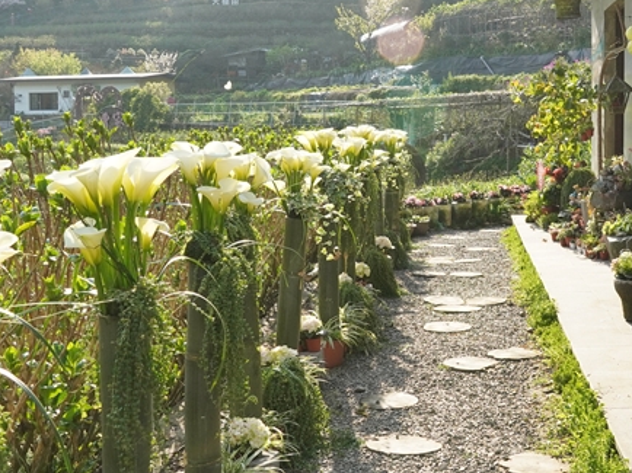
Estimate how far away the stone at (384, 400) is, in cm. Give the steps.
Opposite edges: (357, 405), (418, 400)
Physical size ≈ 29.7 cm
Apparent size = √((418 − 357)² + (405 − 400)²) = 61 px
Focal length ≈ 1090 px
Distance from the camera = focal length × physical size ÷ apparent size = 1090 × 29.7 ÷ 61 = 530.7 cm
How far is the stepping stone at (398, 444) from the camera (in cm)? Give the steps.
Opposite edges: (364, 444), (441, 444)
Physical size ≈ 31.8 cm
Apparent size = 441 − 364 = 77 px
Distance from the camera = focal length × physical size ÷ apparent size = 1090 × 31.8 ÷ 77 = 450.2 cm
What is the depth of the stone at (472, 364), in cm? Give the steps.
Opposite edges: (442, 363), (495, 363)
Physical size ≈ 29.7 cm
Apparent size = 495 − 442 = 53 px
Distance from the camera = focal length × physical size ÷ apparent size = 1090 × 29.7 ÷ 53 = 610.8 cm
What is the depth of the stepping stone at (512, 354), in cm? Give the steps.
Opposite edges: (490, 356), (537, 352)
Physical size ≈ 27.2 cm
Apparent size = √((537 − 490)² + (356 − 352)²) = 47 px
Distance from the camera = focal length × physical size ÷ apparent size = 1090 × 27.2 ÷ 47 = 630.8 cm
